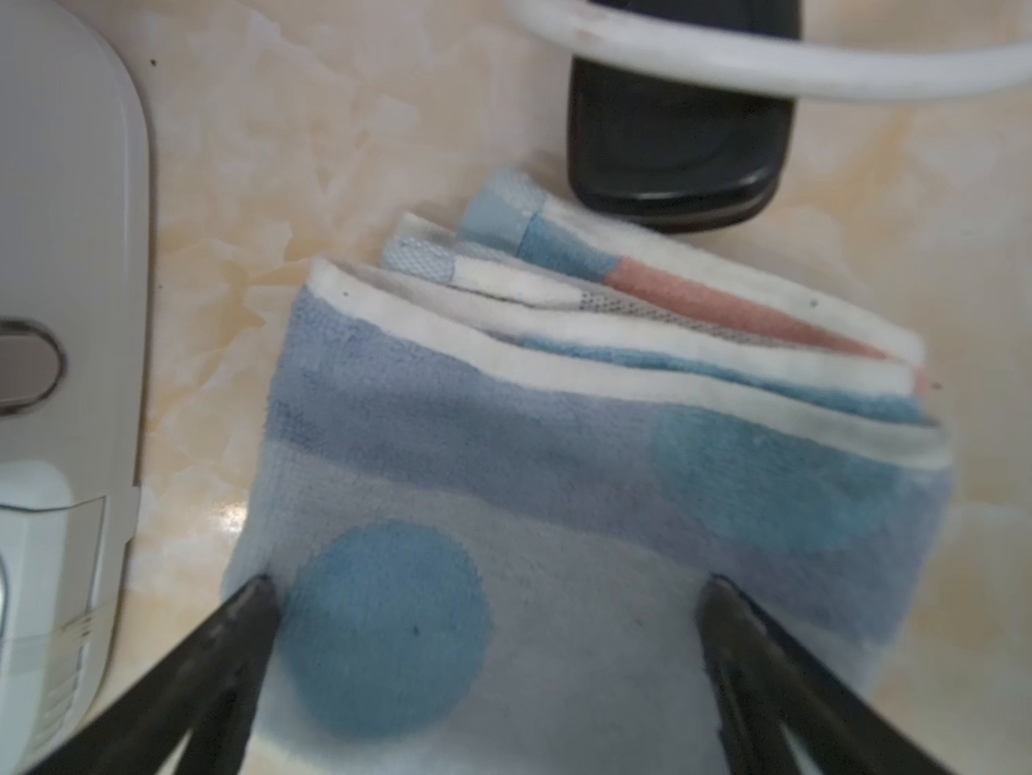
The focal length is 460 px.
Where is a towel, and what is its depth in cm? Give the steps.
Pixel: (523, 462)
Endpoints: (267, 414), (888, 646)
Apparent size = √((888 − 267)² + (646 − 414)²) = 663 px
Actual size ≈ 13.5 cm
Distance from the camera = focal length × actual size / apparent size = 460 × 13.5 / 663 = 9.4 cm
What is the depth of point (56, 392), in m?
0.107
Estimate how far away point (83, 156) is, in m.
0.112
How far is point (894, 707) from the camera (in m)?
0.119
